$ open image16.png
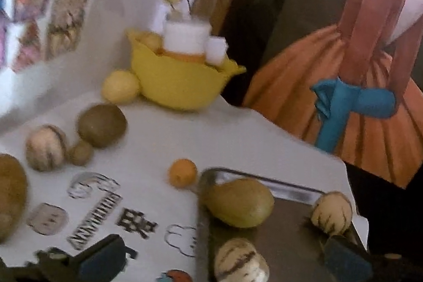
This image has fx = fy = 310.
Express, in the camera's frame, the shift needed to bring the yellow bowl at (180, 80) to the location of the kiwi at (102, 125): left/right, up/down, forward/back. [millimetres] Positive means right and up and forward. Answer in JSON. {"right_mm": -76, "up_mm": -87, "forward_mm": -136}
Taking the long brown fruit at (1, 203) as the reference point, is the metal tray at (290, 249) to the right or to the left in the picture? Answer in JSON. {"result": "right"}
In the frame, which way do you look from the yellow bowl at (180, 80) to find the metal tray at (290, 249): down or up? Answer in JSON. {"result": "down"}
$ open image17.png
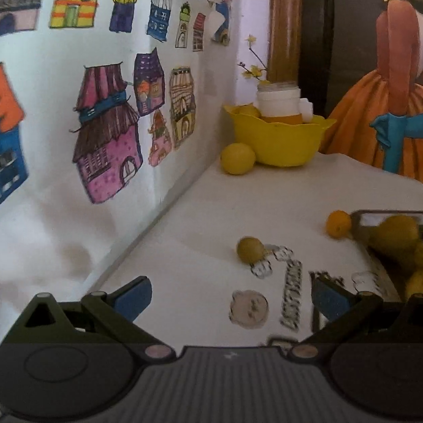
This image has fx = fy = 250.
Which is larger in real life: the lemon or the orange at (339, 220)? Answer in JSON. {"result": "lemon"}
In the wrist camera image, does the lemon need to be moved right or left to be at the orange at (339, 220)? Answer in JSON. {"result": "right"}
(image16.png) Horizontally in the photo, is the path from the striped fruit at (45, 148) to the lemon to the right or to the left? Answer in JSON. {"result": "right"}
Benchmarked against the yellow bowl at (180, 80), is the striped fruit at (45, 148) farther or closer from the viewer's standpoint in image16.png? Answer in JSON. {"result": "closer"}
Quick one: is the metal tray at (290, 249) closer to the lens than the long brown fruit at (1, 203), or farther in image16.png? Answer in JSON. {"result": "farther"}
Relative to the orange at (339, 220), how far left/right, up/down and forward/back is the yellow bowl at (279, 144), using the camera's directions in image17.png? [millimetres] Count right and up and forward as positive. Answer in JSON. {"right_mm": -48, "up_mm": 133, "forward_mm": 136}
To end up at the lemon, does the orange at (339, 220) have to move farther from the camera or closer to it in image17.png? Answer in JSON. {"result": "farther"}
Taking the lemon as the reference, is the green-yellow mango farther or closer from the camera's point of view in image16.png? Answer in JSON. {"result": "closer"}
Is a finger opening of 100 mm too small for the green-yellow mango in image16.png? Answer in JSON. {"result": false}
